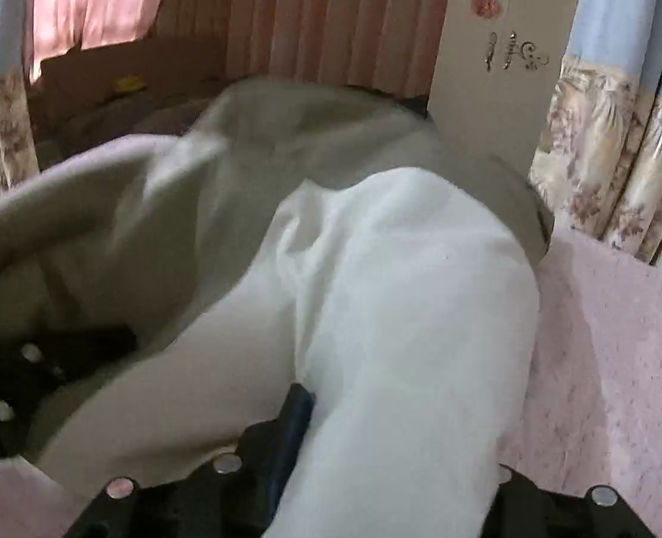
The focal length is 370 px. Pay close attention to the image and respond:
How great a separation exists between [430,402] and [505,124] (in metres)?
2.601

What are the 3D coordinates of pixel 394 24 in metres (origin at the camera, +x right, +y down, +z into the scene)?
(0.481, -2.098, 2.589)

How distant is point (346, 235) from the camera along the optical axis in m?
0.140

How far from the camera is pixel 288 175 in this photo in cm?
18.2

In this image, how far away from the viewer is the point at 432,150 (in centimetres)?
21.8

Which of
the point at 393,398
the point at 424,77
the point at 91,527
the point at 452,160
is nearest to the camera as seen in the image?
the point at 91,527

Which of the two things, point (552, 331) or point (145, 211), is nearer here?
point (145, 211)

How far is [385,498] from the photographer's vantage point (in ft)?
0.209

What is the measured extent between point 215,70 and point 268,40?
24.26 inches

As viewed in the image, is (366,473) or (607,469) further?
(607,469)

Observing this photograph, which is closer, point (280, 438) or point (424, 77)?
point (280, 438)

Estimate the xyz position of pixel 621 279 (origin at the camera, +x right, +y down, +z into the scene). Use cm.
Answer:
(33.0, 0.4, 32.5)

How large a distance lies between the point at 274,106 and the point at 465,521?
23.6cm

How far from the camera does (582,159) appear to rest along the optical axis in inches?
15.01

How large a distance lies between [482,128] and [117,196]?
100.68 inches

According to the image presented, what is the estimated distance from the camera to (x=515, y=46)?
1.871m

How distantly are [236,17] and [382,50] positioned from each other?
5.141ft

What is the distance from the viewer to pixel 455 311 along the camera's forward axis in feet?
0.313

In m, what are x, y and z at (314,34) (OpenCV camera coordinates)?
(-0.200, -2.162, 2.884)

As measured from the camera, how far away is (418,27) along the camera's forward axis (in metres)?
2.527

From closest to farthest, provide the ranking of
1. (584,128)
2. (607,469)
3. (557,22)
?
(607,469) < (584,128) < (557,22)

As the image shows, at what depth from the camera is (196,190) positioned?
0.545ft

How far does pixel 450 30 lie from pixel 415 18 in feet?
2.273
